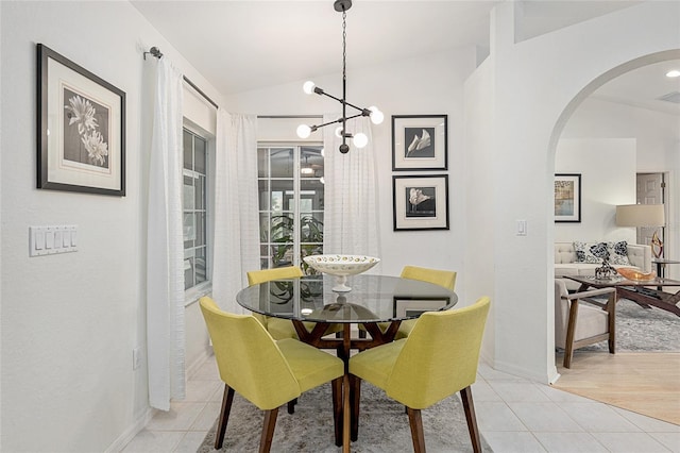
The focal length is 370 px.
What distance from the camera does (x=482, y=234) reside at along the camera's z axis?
132 inches

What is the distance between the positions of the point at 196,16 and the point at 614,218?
259 inches

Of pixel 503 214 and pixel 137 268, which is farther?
pixel 503 214

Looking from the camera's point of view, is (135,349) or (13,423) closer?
(13,423)

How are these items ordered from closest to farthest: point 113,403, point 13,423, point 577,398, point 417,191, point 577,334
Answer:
1. point 13,423
2. point 113,403
3. point 577,398
4. point 577,334
5. point 417,191

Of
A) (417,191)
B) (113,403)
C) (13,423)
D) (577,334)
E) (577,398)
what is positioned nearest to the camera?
(13,423)

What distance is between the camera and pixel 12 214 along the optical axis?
1.35m

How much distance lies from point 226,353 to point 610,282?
4.05 m

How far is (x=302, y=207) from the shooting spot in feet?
13.1

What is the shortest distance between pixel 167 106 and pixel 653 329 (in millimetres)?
5163

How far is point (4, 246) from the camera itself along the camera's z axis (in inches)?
52.0

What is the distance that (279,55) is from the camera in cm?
324

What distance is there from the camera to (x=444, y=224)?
3898mm

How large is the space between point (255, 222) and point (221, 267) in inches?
22.1

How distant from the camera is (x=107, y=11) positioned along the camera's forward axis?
6.27 feet

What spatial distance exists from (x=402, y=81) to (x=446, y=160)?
37.5 inches

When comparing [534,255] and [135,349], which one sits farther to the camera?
[534,255]

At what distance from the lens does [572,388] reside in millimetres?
2682

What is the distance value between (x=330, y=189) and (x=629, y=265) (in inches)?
189

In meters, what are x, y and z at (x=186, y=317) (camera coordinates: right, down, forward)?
(-1.22, 0.72, 2.96)

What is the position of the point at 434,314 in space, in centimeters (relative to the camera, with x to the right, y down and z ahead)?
(40, 37, 157)

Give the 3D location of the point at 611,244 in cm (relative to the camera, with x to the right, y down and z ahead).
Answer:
(420, 27, 577)

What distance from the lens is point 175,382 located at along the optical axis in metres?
2.39
